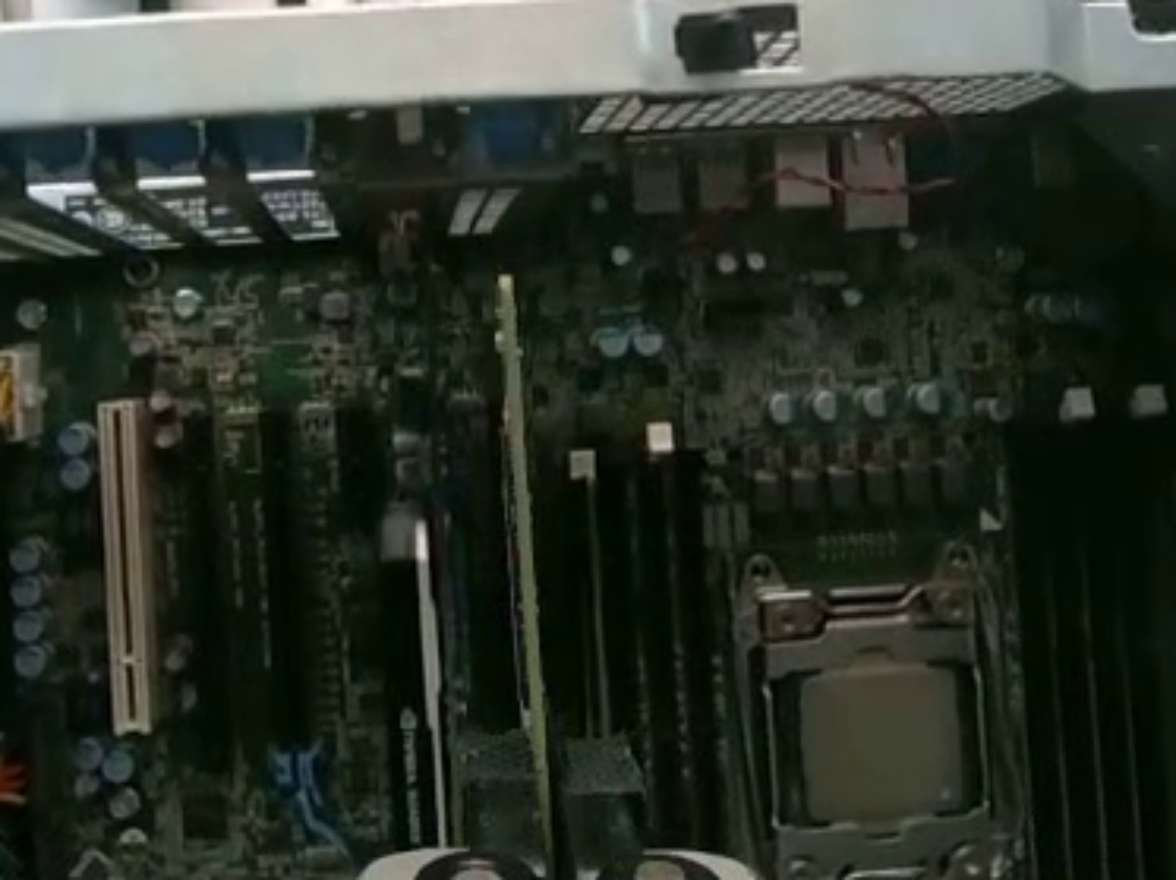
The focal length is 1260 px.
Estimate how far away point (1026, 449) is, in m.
0.35
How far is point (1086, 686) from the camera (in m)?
0.34
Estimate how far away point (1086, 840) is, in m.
0.34
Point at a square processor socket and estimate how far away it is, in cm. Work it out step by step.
Pixel: (887, 736)
Endpoints: (803, 749), (973, 733)
Apparent size = sqrt((973 - 803)**2 + (749 - 733)**2) = 171 px
Physical size ~ 4.7 cm
Depth = focal length * physical size / apparent size = 1260 * 4.7 / 171 = 34.6 cm
